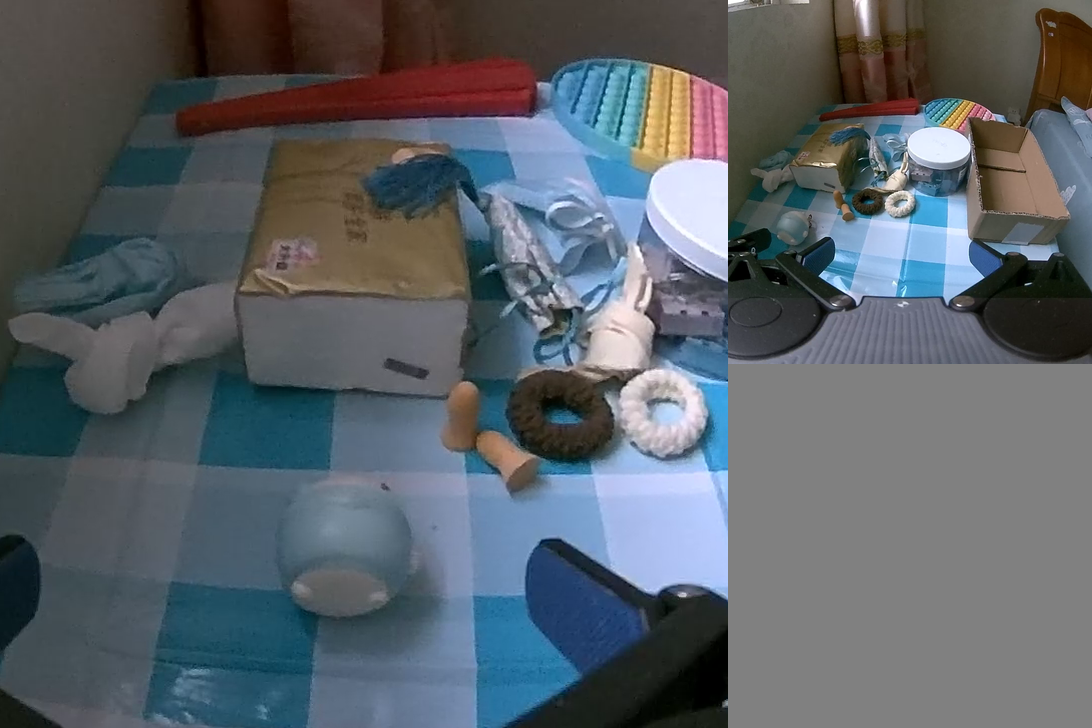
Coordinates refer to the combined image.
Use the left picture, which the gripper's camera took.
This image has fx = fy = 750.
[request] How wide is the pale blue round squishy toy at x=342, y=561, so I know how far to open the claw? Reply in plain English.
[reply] The pale blue round squishy toy at x=342, y=561 has a width of 4.5 cm.
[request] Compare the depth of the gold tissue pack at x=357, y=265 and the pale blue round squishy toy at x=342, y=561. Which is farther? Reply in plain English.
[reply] Depth comparison of the gold tissue pack at x=357, y=265 and the pale blue round squishy toy at x=342, y=561: the farther is the gold tissue pack.
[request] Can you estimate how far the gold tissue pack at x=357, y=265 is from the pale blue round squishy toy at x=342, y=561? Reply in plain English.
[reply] The real-world distance between the pale blue round squishy toy at x=342, y=561 and the gold tissue pack at x=357, y=265 is approximately 12.7 cm.
